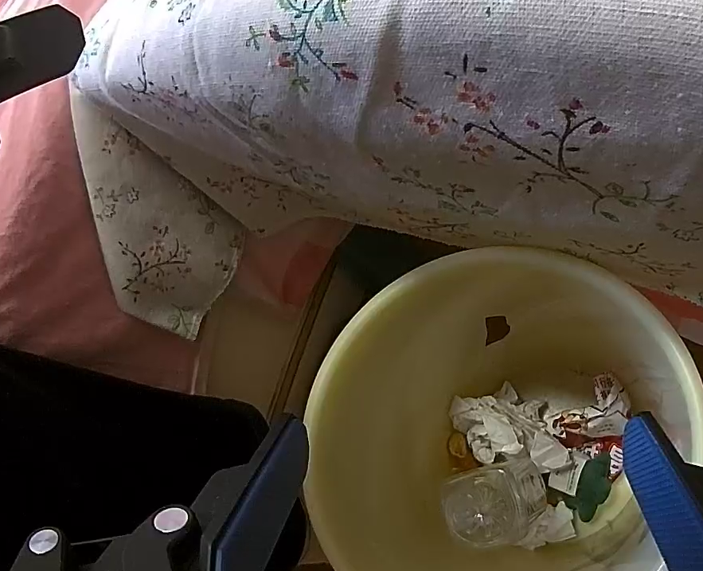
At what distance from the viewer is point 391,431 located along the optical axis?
329 mm

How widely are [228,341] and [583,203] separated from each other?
1.075 ft

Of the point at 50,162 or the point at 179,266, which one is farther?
the point at 179,266

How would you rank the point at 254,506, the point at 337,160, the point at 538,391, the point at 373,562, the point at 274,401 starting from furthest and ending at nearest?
1. the point at 274,401
2. the point at 538,391
3. the point at 373,562
4. the point at 337,160
5. the point at 254,506

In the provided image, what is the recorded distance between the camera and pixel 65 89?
25.2 centimetres

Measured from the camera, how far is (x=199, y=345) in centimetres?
37.5

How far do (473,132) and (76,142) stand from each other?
0.843ft

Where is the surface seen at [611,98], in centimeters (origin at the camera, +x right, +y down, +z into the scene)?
(5.5, -4.2, 9.0)

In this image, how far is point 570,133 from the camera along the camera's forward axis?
10.7 cm

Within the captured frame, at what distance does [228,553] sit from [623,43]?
121mm

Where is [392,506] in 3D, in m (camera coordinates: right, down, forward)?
(0.022, 0.142, 0.294)

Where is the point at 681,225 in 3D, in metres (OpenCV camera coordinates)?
(0.099, -0.019, 0.125)

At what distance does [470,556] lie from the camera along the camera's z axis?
0.288 meters

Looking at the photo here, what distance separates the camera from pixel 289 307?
1.369ft

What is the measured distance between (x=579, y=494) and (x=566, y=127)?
346 mm

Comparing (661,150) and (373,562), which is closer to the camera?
(661,150)

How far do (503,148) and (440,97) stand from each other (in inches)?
0.88

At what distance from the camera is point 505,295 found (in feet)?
0.952

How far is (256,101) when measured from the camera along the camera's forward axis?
16.0cm

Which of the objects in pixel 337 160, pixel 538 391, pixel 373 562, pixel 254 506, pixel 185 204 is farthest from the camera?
pixel 538 391

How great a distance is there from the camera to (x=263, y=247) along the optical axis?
36.7 cm

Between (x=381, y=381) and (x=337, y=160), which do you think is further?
(x=381, y=381)

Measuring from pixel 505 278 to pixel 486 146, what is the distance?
0.147 m
